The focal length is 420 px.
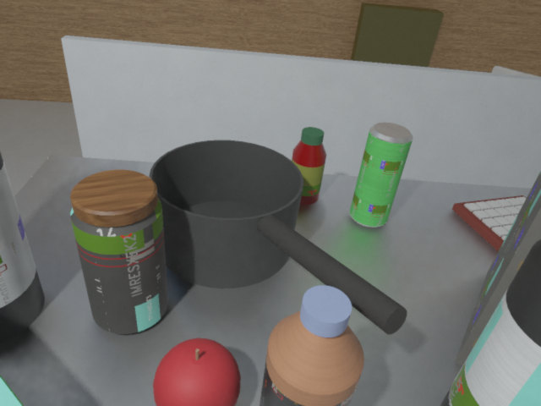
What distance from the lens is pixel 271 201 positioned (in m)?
0.559

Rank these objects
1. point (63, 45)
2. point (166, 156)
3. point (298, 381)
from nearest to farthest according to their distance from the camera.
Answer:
point (298, 381)
point (166, 156)
point (63, 45)

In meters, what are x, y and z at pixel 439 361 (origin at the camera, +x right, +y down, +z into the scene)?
(0.163, 0.152, 0.403)

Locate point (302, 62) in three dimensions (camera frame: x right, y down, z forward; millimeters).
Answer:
(54, -241, 718)

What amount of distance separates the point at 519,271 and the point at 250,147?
0.349m

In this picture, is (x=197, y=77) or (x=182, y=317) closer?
(x=182, y=317)

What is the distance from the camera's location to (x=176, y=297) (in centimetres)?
43.9

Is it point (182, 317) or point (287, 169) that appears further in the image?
point (287, 169)

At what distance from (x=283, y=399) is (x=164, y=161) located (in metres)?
0.312

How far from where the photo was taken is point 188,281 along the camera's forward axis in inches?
18.05

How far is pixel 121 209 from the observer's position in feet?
1.049

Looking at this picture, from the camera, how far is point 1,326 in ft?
1.210

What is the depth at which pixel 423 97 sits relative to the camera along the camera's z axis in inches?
29.85

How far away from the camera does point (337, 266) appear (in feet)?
1.086

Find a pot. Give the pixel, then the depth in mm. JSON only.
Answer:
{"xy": [243, 242], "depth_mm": 420}

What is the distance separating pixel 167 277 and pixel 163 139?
0.401 metres

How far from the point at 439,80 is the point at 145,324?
0.635m

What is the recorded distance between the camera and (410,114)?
776 millimetres

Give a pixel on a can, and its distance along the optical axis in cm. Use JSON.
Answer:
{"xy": [379, 173], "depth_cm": 52.1}

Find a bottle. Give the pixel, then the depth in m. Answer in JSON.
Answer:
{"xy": [314, 353], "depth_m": 0.254}
